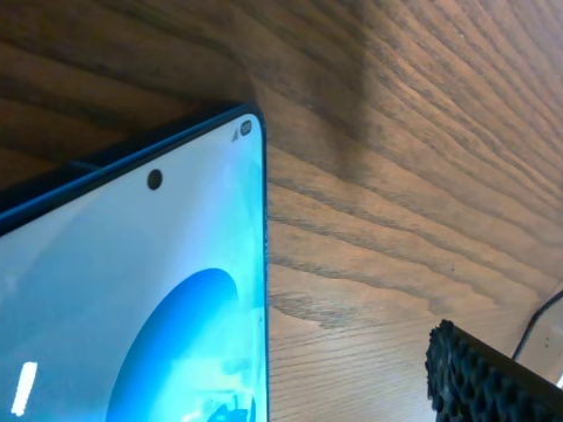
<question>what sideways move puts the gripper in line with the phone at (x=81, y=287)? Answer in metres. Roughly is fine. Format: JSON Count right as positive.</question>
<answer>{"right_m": -0.03}</answer>
